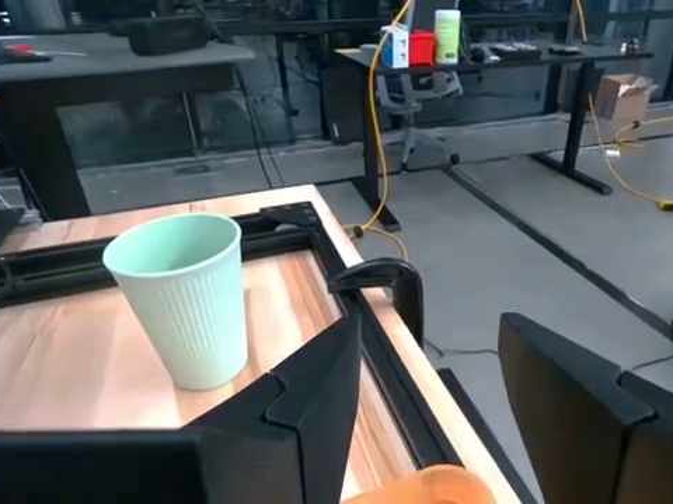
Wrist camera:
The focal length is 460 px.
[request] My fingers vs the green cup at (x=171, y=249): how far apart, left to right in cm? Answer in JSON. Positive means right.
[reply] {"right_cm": -16.7}
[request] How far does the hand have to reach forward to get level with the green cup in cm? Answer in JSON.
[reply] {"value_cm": 20.2}
